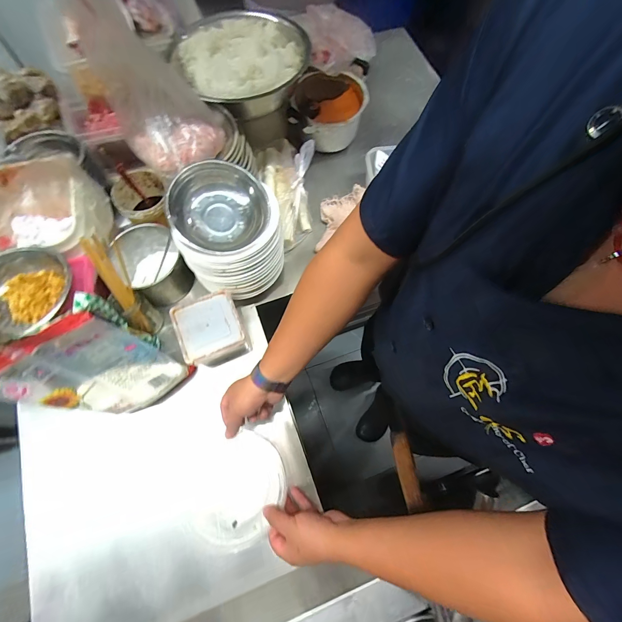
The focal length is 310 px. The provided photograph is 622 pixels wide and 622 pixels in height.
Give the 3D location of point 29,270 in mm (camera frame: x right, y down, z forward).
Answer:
(-492, -71, 540)

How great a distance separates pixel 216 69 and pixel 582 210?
77.9cm

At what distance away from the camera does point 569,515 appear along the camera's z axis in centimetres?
24.6

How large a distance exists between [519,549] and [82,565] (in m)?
0.668

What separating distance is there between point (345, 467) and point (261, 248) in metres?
1.060

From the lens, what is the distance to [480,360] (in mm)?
276

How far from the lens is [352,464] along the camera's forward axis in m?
1.285

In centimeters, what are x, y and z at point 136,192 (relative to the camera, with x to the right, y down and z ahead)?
(-40.0, -27.2, 71.1)

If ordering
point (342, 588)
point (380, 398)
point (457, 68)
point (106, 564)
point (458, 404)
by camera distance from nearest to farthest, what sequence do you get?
1. point (457, 68)
2. point (458, 404)
3. point (342, 588)
4. point (106, 564)
5. point (380, 398)

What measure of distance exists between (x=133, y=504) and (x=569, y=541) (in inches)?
25.81

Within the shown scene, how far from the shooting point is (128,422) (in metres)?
0.622

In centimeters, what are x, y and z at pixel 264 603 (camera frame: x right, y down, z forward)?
(-7.2, 45.4, 48.1)

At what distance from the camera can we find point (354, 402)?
139.1cm

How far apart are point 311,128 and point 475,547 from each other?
842 millimetres

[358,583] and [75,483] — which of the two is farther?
[75,483]

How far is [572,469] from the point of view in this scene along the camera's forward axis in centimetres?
23.0

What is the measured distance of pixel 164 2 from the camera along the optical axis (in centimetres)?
69.6

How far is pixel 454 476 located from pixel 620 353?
61.5 centimetres

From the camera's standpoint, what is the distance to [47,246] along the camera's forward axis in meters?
0.553

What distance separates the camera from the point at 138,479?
1.961 ft

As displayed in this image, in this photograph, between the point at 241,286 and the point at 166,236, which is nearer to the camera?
the point at 241,286

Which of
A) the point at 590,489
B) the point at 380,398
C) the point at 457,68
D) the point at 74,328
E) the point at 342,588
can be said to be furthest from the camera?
the point at 380,398
